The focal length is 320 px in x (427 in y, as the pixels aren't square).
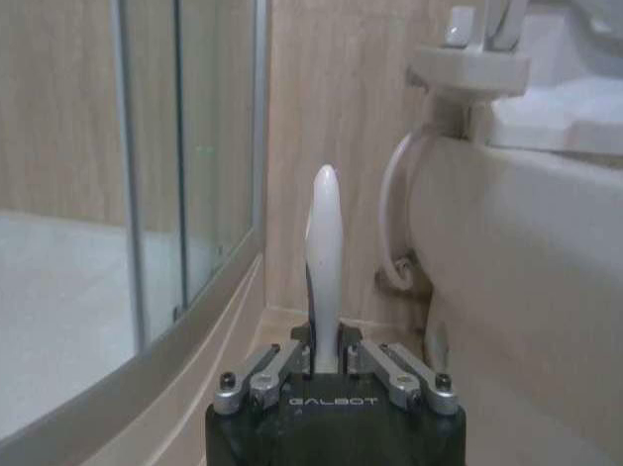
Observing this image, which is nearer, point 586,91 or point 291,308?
point 586,91

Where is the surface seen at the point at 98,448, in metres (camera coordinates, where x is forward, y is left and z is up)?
(0.426, 0.284, -0.216)

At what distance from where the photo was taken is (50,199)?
3.080 feet

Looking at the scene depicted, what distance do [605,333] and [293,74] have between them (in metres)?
0.71

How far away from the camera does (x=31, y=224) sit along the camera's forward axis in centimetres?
92.5

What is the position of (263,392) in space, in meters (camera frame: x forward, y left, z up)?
(0.131, 0.019, -0.049)

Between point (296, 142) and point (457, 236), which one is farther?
point (296, 142)

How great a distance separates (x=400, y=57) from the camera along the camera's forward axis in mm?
773

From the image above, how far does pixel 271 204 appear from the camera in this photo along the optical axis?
2.866 ft

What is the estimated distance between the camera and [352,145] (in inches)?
32.41

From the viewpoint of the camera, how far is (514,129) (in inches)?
16.53

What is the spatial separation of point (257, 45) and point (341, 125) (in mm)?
254

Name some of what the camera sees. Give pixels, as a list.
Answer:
- toilet brush [323, 256]

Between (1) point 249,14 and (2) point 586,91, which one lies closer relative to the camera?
(2) point 586,91

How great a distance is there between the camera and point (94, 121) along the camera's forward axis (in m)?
0.87

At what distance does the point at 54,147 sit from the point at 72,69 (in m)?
0.18

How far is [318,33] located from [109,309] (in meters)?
0.67

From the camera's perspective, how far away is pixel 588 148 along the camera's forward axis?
427 mm
